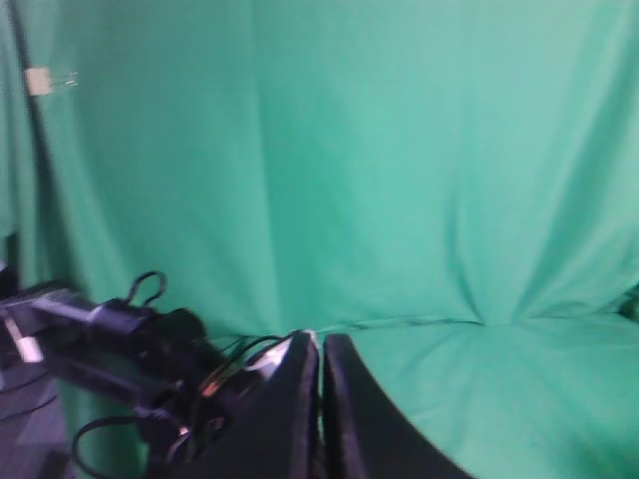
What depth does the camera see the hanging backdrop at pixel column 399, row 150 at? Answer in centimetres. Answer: approx. 78.2 centimeters
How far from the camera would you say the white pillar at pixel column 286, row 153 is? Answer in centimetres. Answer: not found
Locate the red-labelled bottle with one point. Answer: no red-labelled bottle visible
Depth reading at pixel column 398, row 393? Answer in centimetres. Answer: approx. 77.5 centimeters
